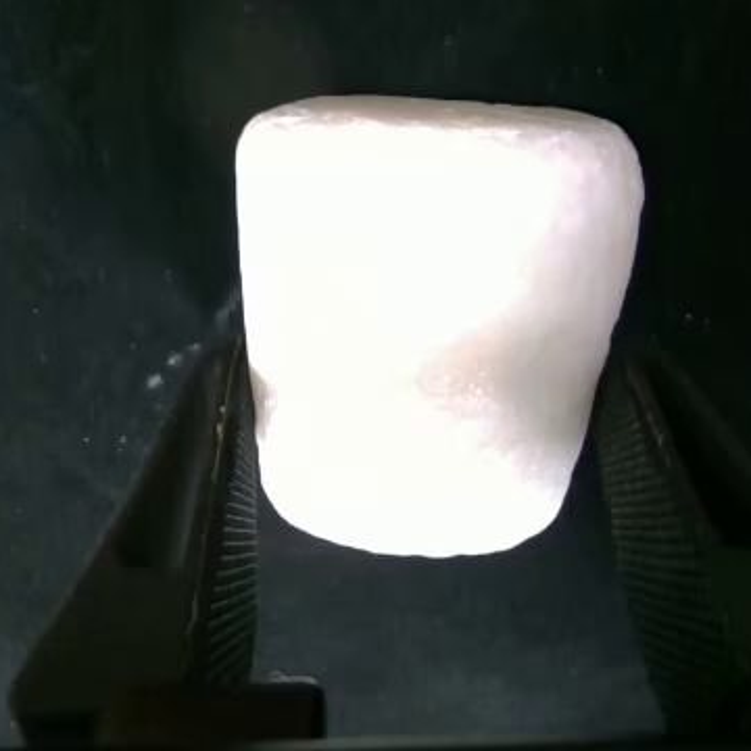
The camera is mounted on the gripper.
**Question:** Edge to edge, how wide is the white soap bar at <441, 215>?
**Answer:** About 0.060 meters across.

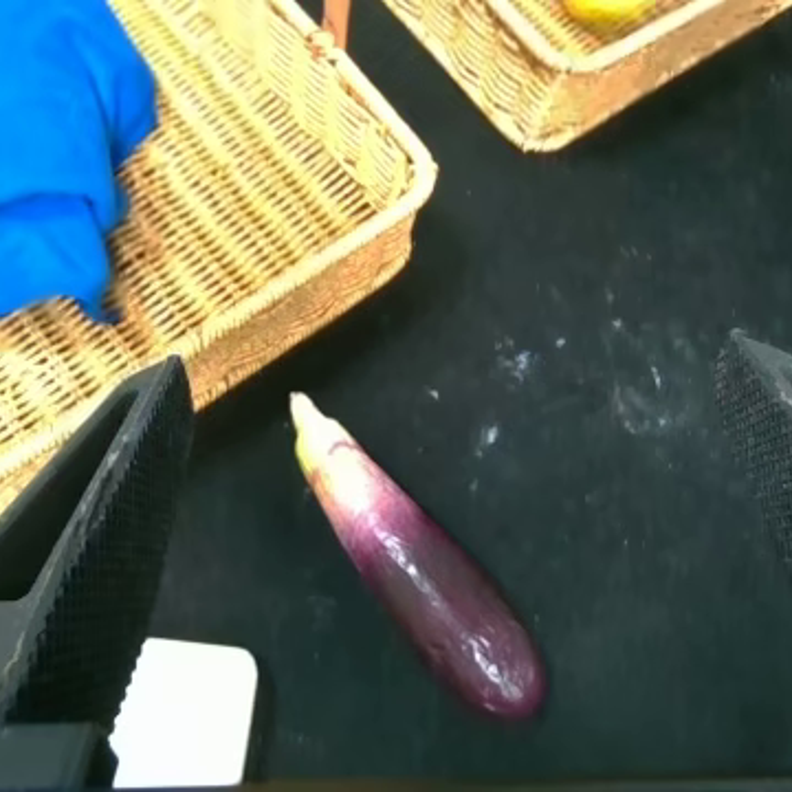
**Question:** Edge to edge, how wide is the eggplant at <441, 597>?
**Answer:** About 0.038 meters across.

